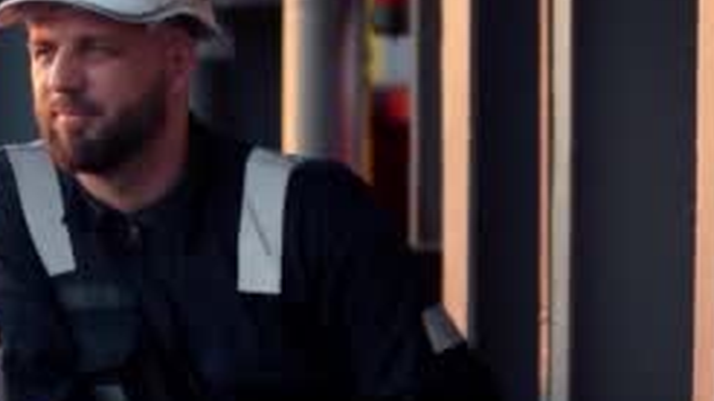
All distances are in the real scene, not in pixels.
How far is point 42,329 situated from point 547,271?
7.90 feet

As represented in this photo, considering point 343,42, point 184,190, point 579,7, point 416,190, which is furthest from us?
point 343,42

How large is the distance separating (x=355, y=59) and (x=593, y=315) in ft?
10.1

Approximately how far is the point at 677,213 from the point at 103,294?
2379 millimetres

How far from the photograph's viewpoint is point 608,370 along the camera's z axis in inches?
198

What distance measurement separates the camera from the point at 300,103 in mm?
7734

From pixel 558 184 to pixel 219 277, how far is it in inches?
88.2

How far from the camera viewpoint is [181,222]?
2981mm

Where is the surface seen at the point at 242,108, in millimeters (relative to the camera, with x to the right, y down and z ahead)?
(-645, -514, 11731)

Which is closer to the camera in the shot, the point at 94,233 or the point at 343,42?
the point at 94,233

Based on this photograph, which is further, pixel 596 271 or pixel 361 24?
pixel 361 24

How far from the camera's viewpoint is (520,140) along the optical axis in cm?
544

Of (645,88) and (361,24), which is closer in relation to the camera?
(645,88)

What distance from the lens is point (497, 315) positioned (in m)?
5.50

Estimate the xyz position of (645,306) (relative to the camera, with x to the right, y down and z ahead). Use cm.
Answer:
(68, 25, 501)

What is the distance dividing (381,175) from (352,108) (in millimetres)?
1672

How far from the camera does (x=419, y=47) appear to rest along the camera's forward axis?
21.3 feet

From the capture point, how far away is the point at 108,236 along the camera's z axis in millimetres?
3025

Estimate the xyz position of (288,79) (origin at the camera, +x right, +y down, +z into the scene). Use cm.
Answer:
(-26, -45, 786)

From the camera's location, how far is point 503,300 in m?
5.51

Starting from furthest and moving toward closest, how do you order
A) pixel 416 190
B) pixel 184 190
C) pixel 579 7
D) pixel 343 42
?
pixel 343 42
pixel 416 190
pixel 579 7
pixel 184 190

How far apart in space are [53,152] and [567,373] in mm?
2239

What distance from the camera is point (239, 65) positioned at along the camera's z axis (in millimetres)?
11776
